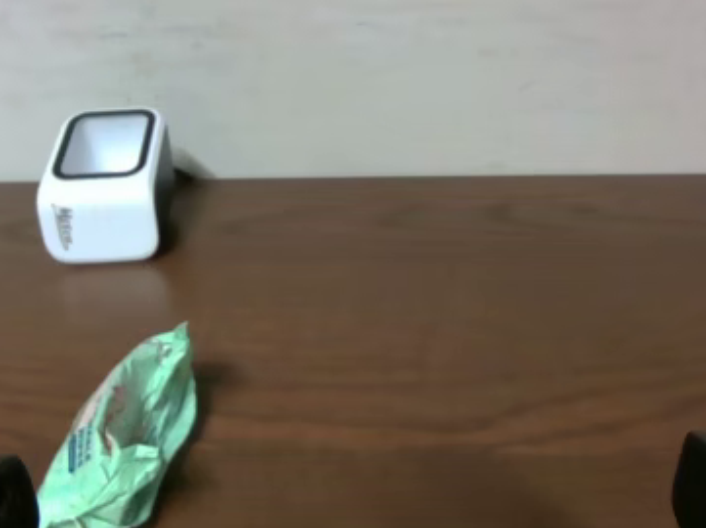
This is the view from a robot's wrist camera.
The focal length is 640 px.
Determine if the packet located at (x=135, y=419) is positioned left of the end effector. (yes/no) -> yes
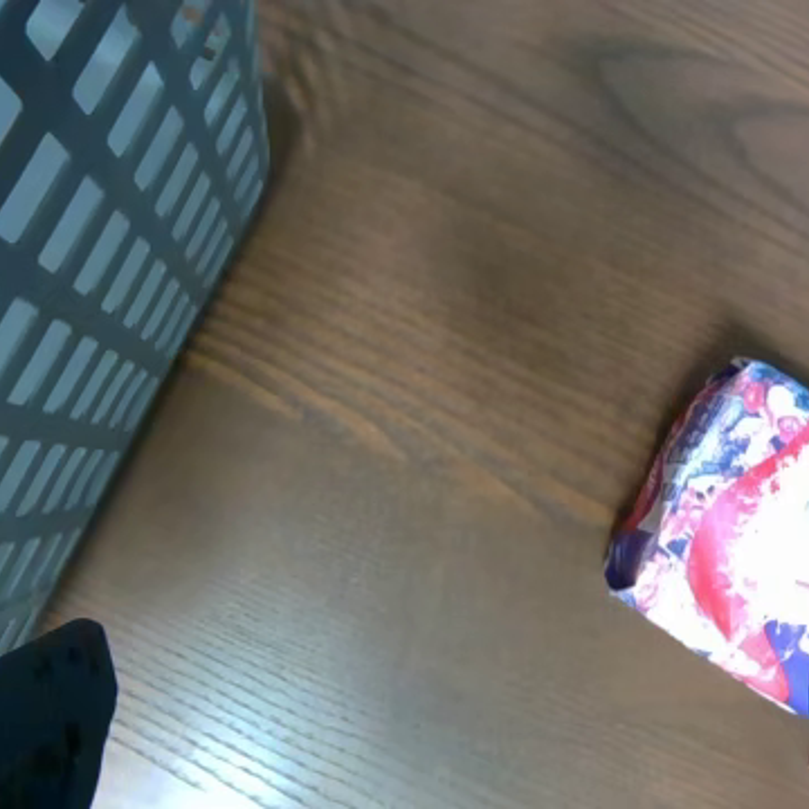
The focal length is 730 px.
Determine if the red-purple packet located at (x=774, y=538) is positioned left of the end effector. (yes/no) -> no
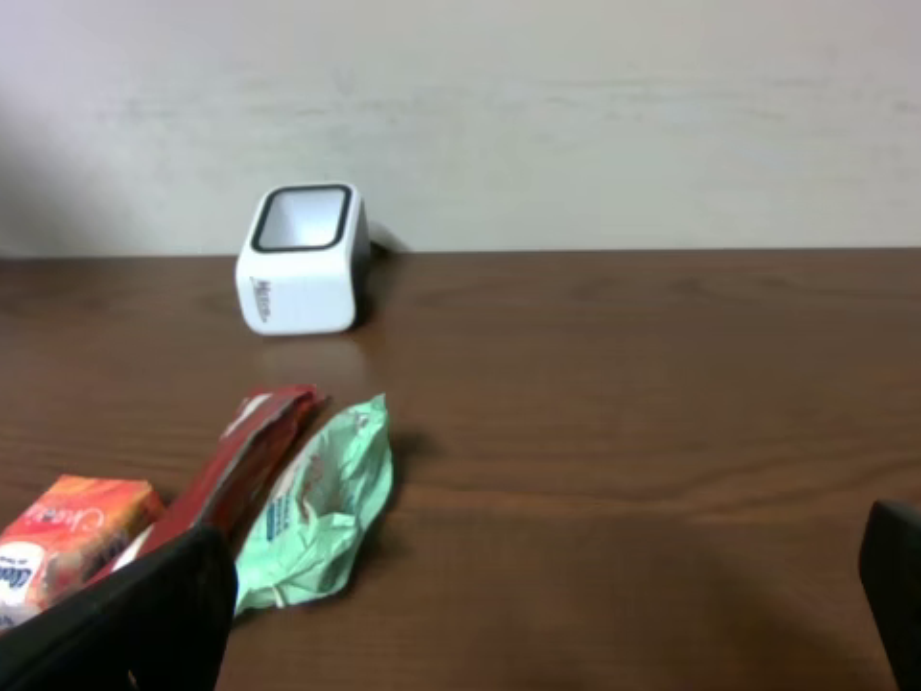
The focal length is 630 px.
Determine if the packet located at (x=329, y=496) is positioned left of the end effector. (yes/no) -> yes
